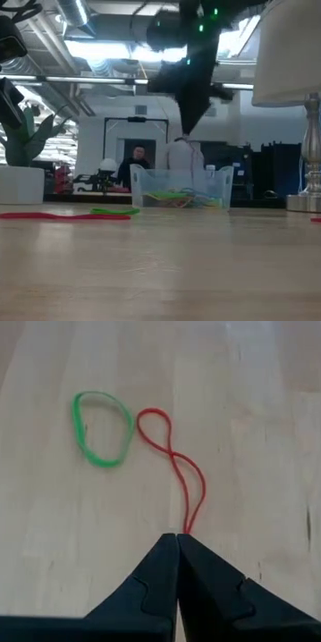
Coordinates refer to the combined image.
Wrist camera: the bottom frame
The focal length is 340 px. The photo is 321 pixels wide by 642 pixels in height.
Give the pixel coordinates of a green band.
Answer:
(101,433)

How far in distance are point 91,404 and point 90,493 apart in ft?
0.26

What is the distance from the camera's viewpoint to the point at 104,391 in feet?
0.90

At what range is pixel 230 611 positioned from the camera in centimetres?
6.1

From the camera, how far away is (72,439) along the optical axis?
0.25 meters

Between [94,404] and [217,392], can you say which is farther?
[217,392]

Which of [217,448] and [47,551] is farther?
[217,448]

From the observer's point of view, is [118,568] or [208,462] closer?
[118,568]

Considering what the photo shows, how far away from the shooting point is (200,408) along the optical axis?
27.6 centimetres

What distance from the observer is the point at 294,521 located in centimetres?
23.7

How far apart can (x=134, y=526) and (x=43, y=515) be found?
61 millimetres

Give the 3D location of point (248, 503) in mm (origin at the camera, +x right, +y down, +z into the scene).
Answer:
(61, 15, 240)

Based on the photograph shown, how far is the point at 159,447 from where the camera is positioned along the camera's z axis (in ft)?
0.83

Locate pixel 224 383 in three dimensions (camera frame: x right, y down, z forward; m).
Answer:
(0.054, -0.083, 0.291)

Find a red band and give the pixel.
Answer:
[179, 472]

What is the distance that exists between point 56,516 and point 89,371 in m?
0.13

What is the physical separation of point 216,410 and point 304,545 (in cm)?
12.2

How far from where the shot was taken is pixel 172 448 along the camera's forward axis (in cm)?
25.4

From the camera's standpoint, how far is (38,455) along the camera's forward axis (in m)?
0.24
